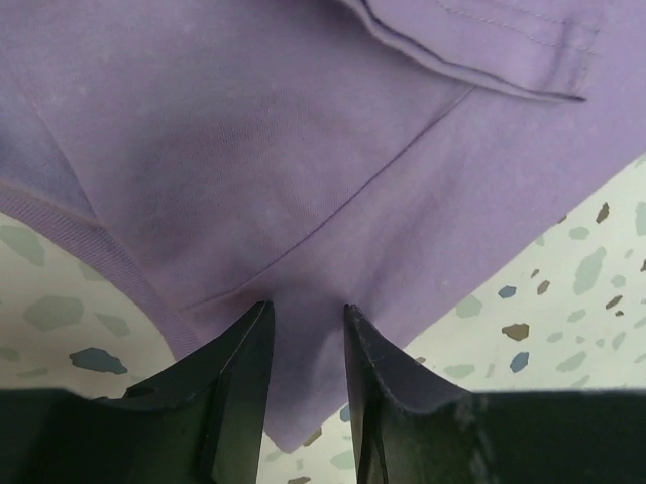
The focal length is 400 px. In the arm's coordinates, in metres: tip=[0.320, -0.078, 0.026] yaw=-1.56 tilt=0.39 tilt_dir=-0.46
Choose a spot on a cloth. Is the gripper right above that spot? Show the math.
Cloth: pixel (304, 152)
Going straight down, the gripper lands at: (305, 301)
Offset right in the picture ≈ 0.002 m
Offset up in the picture ≈ 0.057 m
Picture right, in the arm's axes = (cos(yaw), sin(yaw)) = (cos(-1.56), sin(-1.56)) = (0.011, -1.000)
Picture up, in the arm's axes = (-sin(yaw), cos(yaw)) = (1.000, 0.011)
Move = offset right * picture right + offset up * picture up = 0.002 * (0.011, -1.000) + 0.057 * (1.000, 0.011) = (0.057, -0.001) m
Goal = tip + move = (0.320, -0.078) + (0.057, -0.001) = (0.377, -0.079) m
Distance to move = sqrt(0.057^2 + (-0.001)^2) = 0.057 m
Lined up (within 0.02 m)? 0.057 >= 0.02, so no
